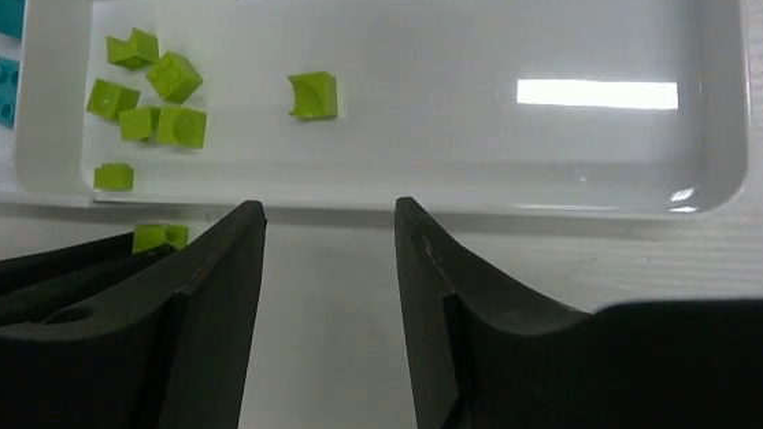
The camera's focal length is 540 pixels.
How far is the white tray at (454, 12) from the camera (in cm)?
20.1
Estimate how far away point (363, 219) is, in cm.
21.2
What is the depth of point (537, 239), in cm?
18.9
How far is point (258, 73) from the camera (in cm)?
23.1
